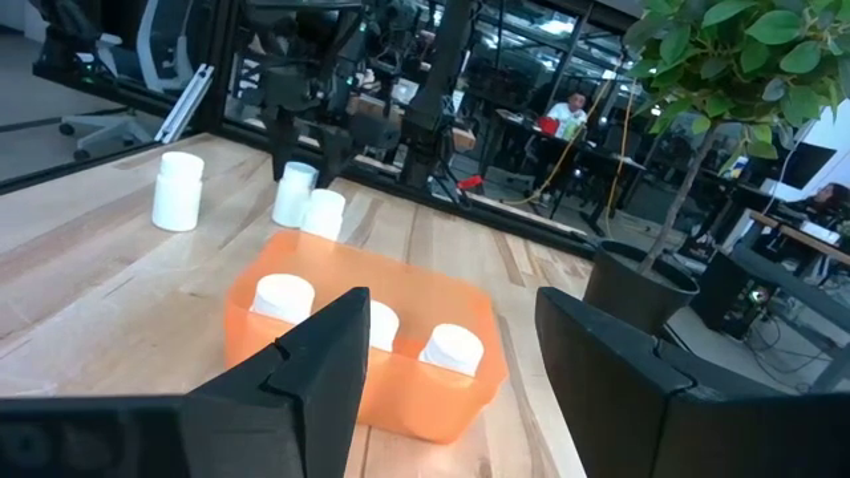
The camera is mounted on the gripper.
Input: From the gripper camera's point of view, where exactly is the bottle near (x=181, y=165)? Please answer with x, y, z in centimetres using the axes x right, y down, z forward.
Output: [-22.6, -6.9, 40.2]
